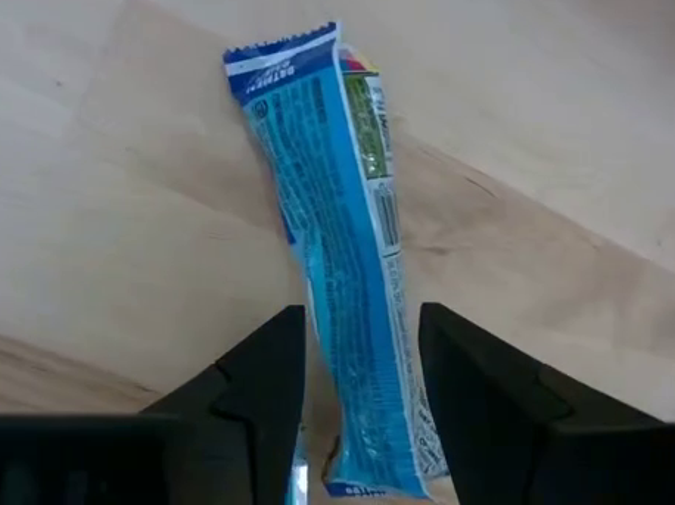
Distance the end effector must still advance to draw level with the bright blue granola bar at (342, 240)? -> 21 millimeters.
